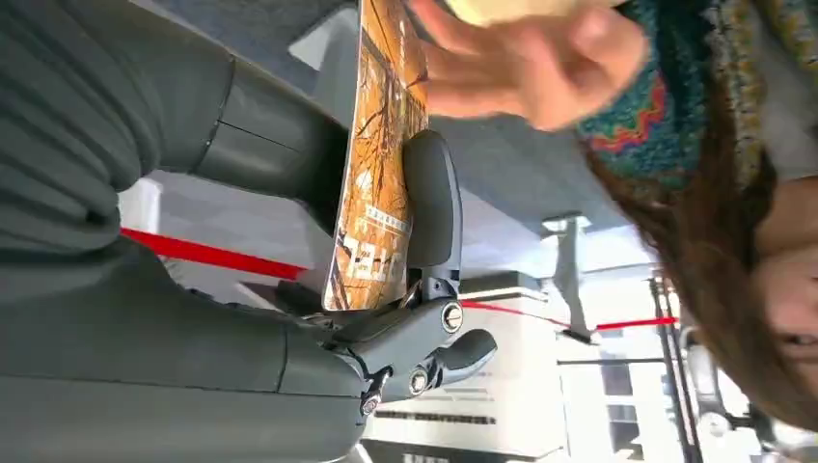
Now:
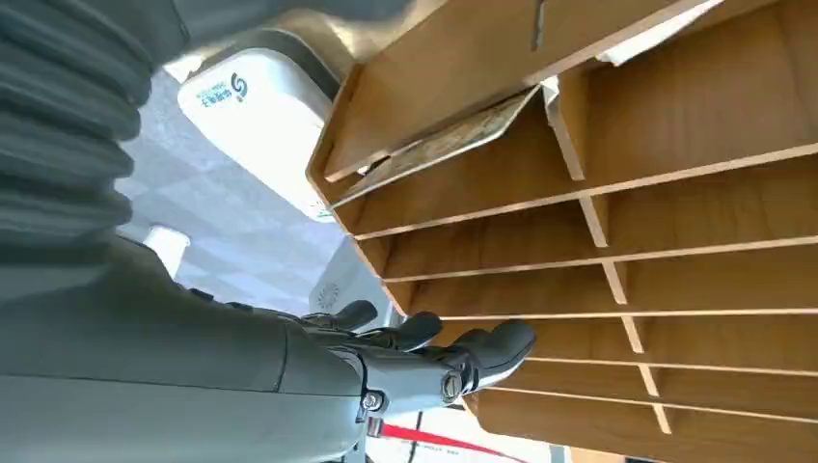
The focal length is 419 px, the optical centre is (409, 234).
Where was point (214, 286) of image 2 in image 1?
[206, 237]
